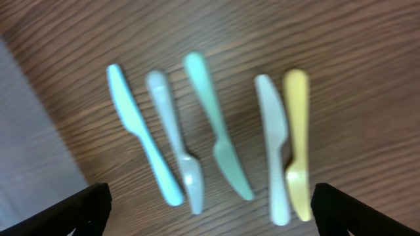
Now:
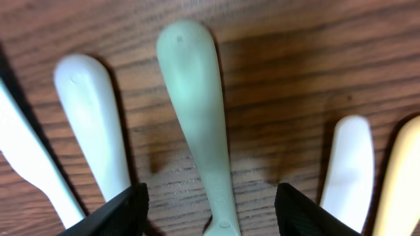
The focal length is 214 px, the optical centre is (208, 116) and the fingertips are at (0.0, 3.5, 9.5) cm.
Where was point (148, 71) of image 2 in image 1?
[181, 72]
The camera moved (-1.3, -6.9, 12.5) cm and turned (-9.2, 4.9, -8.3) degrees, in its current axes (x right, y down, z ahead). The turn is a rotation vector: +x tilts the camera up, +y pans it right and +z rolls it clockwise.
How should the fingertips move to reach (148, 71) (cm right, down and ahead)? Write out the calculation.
Match in image 1: (181, 72)
Lens distortion: small
Corrected for the turn = (181, 72) rotated by (9.2, -4.9, 8.3) degrees = (170, 29)
Parallax in y = 29 - 71 = -42 px
Pixels from centre = 29 - 116 = -87 px
Depth = (focal length · move down - pixels from centre · move ahead) / parallax = (214 · (-6.9) - (-87) · 12.5) / (-42) = (-1476.6 - (-1087.5)) / (-42) = -389.1 / (-42) = 9.3 cm
Right of the camera = (x - centre x) · depth / focal length = (148 - 208) · 9.3 / 214 = -2.6 cm
Down from the camera = (y - centre y) · depth / focal length = (71 - 116) · 9.3 / 214 = -2.0 cm
From the fingertips = (right, down, depth) - fingertips = (-2.6, -2.0, 9.3) - (0.0, 3.5, 9.5) = (-2.6, -5.5, -0.2) cm
Between the fingers? no
